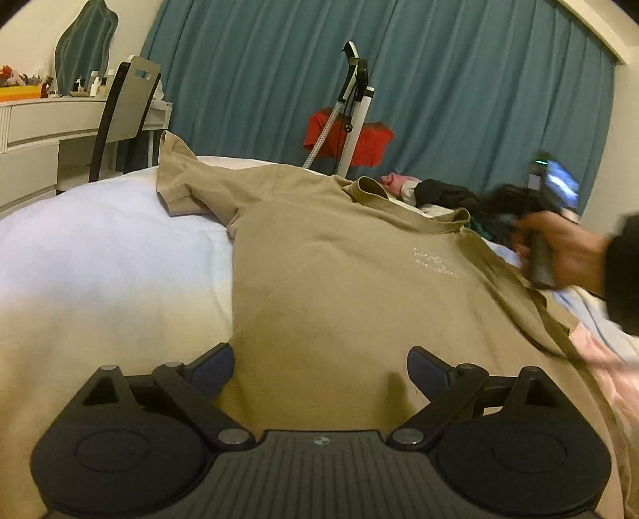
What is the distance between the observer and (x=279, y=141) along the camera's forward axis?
159.3 cm

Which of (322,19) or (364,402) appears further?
(322,19)

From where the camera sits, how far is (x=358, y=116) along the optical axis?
1.089m

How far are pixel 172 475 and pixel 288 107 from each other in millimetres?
1747

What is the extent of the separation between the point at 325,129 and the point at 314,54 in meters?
0.640

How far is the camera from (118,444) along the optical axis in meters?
0.046

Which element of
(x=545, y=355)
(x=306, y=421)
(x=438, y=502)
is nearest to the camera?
(x=438, y=502)

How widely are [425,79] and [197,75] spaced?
53.03 inches

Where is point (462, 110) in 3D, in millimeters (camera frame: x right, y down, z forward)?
(800, -908, 1414)

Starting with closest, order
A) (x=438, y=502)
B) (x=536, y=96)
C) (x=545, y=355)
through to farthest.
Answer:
(x=438, y=502)
(x=545, y=355)
(x=536, y=96)

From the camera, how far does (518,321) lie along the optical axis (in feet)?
0.741

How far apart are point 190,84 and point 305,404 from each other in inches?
76.65

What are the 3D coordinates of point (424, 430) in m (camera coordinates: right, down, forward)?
(0.024, 0.038, 0.061)

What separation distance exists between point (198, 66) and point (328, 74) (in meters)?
0.799

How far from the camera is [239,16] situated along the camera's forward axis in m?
1.265

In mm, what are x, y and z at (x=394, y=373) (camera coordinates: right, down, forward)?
(38, 55, 149)

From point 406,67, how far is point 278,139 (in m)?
0.861

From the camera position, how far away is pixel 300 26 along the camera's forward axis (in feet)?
4.256

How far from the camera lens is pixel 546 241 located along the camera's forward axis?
0.235 m

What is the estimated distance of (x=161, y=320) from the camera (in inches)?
5.72

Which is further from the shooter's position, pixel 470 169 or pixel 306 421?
pixel 470 169

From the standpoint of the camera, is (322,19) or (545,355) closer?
(545,355)

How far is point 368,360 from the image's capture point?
15.1 cm
